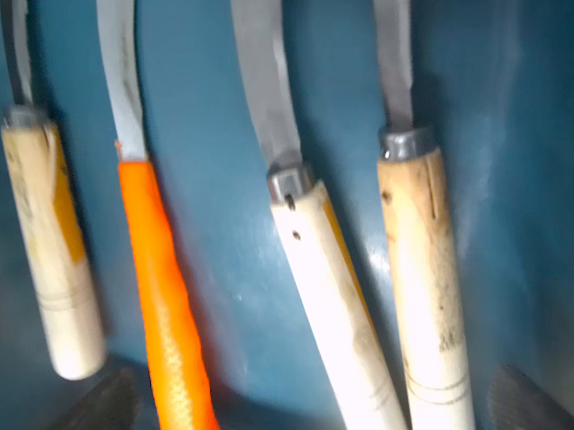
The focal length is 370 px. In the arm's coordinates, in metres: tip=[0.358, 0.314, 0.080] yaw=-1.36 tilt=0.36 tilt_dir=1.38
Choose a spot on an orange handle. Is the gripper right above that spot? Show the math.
Orange handle: at (170, 315)
Going straight down, the gripper lands at: (339, 307)
Offset right in the picture ~ -0.079 m
Offset up in the picture ~ -0.027 m
Picture right, in the arm's axes = (cos(yaw), sin(yaw)) = (cos(-1.36), sin(-1.36)) = (0.209, -0.978)
Picture up, in the arm's axes = (-sin(yaw), cos(yaw)) = (0.978, 0.209)
Move = offset right * picture right + offset up * picture up = -0.079 * (0.209, -0.978) + (-0.027) * (0.978, 0.209) = (-0.043, 0.072) m
New position = tip + move = (0.358, 0.314) + (-0.043, 0.072) = (0.315, 0.386) m
Distance to move = sqrt((-0.043)**2 + 0.072**2) = 0.084 m
Lined up (within 0.02 m)? 0.084 >= 0.02, so no
